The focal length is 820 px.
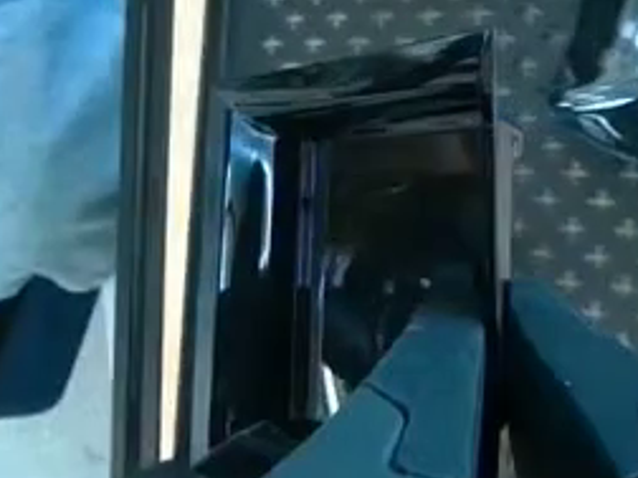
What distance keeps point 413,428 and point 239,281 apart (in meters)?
0.070

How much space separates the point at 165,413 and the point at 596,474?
23.9cm

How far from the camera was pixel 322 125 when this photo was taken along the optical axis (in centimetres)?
13.6

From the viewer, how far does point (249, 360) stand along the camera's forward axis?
13.5 centimetres

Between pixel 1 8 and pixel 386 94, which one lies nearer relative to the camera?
pixel 386 94

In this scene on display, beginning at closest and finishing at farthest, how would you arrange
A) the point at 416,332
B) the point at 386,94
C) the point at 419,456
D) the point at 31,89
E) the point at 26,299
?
the point at 419,456 < the point at 416,332 < the point at 386,94 < the point at 31,89 < the point at 26,299

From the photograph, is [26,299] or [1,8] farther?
[26,299]

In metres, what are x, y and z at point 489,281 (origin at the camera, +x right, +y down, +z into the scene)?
(0.021, 0.005, 0.102)

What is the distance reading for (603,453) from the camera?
2.55 inches

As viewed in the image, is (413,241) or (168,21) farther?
(168,21)

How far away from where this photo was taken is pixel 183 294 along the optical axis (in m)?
0.288

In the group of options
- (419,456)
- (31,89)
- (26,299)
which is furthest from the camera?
(26,299)

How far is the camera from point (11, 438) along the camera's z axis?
1.095 meters

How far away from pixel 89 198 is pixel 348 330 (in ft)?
1.080

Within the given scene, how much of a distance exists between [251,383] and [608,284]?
5.20 inches

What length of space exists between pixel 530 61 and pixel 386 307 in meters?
0.135

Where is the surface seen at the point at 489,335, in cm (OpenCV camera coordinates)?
(1.9, 1.1, 9.2)

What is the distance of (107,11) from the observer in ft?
1.417

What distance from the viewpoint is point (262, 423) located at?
0.441ft

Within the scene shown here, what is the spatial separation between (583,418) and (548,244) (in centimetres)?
17.3

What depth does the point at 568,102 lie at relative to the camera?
0.720 feet

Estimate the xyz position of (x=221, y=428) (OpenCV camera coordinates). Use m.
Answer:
(-0.014, 0.029, 0.131)

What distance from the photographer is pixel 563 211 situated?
234mm
